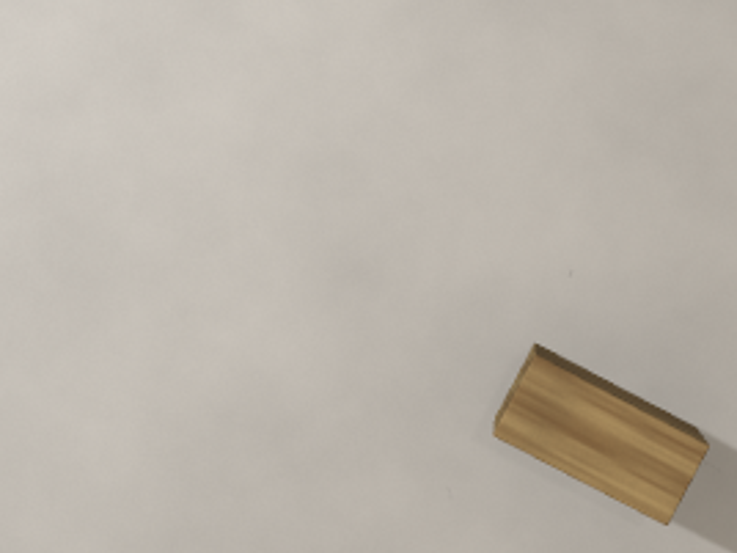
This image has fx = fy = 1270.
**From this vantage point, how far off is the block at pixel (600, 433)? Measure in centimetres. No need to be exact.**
35 centimetres

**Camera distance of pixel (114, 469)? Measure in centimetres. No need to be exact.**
40 centimetres

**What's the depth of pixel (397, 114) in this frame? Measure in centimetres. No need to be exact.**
38 centimetres

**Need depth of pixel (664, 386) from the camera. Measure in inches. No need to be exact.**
15 inches

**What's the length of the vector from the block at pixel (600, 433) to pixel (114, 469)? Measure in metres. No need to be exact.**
0.15 metres

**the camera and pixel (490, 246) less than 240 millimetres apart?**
No

